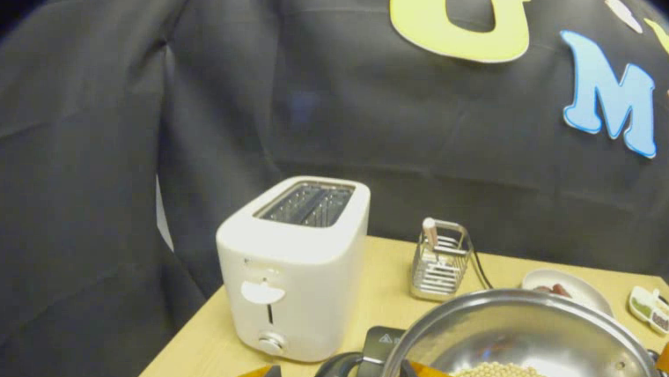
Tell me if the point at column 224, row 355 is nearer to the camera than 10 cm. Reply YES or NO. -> NO
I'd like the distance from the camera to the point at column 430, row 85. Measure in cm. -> 51.7
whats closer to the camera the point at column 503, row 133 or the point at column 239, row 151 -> point at column 503, row 133
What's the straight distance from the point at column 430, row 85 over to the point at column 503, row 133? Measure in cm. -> 18.8
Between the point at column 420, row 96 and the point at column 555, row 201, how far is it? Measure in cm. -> 41.9
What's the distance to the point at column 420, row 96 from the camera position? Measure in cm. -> 52.9
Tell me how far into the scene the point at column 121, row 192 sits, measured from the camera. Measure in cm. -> 49.5
